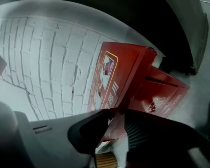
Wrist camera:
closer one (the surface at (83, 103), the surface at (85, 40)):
The surface at (85, 40)
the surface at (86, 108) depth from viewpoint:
46.8 cm
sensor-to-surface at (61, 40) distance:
23.3 cm
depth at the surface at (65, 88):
35.5 cm
